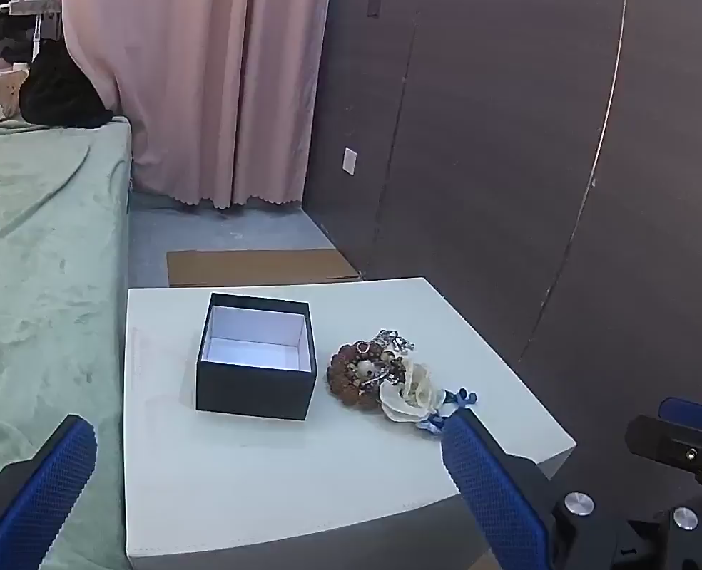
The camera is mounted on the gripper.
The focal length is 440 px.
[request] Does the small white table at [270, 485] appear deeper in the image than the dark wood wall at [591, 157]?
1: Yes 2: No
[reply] 2
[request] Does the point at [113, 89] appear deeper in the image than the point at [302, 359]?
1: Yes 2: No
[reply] 1
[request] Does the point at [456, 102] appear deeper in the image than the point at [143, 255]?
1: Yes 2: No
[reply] 2
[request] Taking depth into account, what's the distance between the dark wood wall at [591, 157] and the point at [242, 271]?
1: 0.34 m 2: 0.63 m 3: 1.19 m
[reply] 3
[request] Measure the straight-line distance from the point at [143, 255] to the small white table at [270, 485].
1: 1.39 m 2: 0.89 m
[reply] 1
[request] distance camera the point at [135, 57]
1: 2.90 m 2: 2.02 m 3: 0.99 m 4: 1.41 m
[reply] 4
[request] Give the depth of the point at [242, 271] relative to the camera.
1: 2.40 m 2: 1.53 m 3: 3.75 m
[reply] 2
